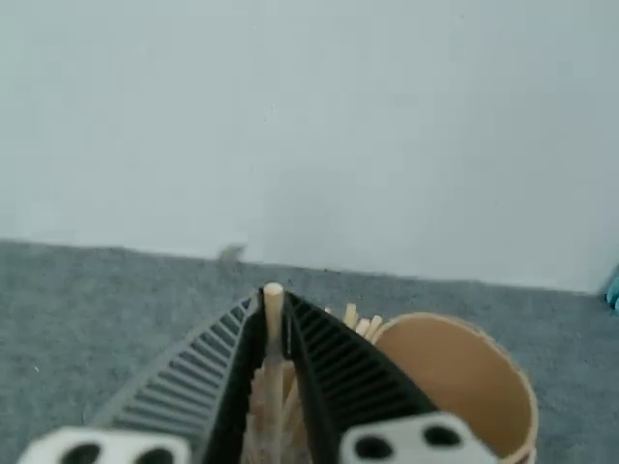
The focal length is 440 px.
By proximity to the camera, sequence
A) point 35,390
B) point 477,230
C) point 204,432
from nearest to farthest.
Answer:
point 204,432 < point 35,390 < point 477,230

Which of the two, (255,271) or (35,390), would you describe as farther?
(255,271)

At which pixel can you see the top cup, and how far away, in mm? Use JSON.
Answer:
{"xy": [455, 382], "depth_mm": 221}

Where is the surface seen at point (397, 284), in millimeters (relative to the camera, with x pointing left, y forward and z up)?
(-101, 490, -59)

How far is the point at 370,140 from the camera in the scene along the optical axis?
40.8cm

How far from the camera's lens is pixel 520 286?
0.53 metres

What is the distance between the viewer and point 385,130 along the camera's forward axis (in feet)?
1.32

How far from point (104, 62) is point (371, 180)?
254 mm

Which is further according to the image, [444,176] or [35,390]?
[444,176]

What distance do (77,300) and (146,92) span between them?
19.3 centimetres

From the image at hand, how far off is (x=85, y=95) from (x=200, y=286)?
0.644ft

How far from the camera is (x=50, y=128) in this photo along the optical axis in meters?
0.37

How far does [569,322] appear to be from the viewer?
1.631 ft

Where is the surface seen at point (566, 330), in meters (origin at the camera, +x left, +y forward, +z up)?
(-0.287, 0.487, -0.108)

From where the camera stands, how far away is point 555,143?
0.43m

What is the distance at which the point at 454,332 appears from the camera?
0.21m

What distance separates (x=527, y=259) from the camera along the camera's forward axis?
1.708ft

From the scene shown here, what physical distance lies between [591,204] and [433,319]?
0.37m
